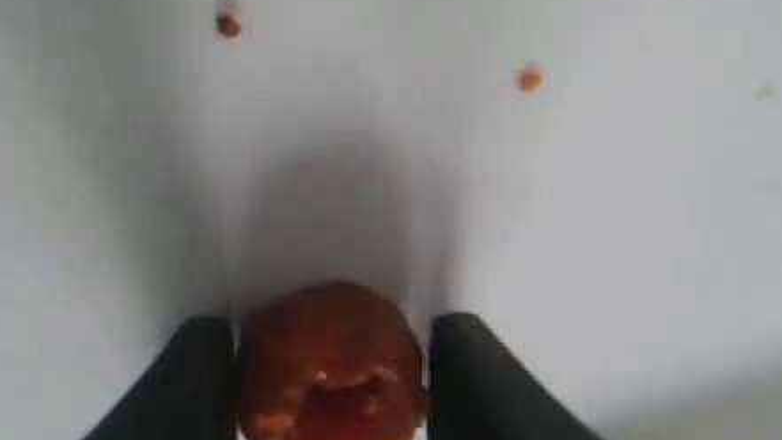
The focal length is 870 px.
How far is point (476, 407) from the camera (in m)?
0.091
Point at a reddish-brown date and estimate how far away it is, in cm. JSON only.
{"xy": [332, 392], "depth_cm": 10.7}
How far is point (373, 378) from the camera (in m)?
0.108
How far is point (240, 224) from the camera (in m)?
0.121
